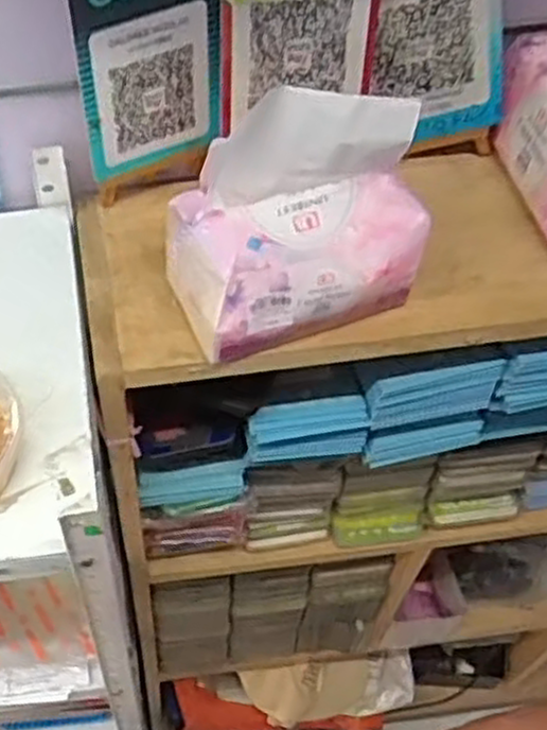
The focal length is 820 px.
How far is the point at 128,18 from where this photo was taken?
0.547m

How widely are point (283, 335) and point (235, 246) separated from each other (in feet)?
0.233

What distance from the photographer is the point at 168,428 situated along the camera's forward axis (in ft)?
2.152

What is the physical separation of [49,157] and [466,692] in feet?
3.740

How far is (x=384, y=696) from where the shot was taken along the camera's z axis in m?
1.178

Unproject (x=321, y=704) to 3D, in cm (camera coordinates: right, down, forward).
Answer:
(7.0, 49.6, 116.2)

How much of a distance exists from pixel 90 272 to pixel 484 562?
711 millimetres

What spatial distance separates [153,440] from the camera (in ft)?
2.167

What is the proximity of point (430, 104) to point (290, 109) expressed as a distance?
181mm

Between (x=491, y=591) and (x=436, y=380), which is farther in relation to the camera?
(x=491, y=591)

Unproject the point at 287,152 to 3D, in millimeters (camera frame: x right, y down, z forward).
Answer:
(4, -121, 516)

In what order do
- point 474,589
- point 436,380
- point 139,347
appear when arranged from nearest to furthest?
1. point 139,347
2. point 436,380
3. point 474,589

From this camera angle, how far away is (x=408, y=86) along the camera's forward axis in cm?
63.0

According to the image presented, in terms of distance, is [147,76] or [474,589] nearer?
[147,76]

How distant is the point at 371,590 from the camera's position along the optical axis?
93.9 cm

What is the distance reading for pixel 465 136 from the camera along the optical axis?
66.4 centimetres

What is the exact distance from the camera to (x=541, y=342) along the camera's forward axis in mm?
617

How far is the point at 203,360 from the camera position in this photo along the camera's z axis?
54.5cm

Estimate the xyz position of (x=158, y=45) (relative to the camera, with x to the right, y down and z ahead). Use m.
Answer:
(-0.080, -0.204, 0.567)

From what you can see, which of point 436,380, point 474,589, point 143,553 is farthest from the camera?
point 474,589

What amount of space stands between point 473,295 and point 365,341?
0.278ft

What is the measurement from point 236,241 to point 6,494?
207 mm
